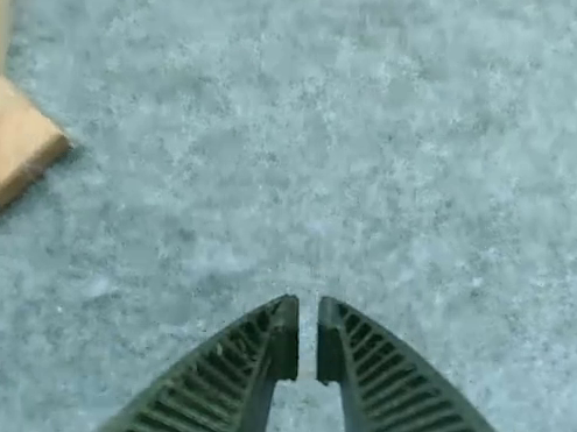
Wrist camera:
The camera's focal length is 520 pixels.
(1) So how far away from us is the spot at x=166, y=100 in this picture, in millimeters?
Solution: Around 175 millimeters.
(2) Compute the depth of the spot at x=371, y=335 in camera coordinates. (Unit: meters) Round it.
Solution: Depth: 0.11 meters.
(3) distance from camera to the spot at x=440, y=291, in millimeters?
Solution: The spot at x=440, y=291 sits about 157 millimeters away.
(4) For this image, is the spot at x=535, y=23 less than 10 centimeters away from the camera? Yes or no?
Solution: No.
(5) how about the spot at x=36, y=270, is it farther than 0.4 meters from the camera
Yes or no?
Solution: No.
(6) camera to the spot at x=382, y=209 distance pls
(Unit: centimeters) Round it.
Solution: Its depth is about 16 centimeters.
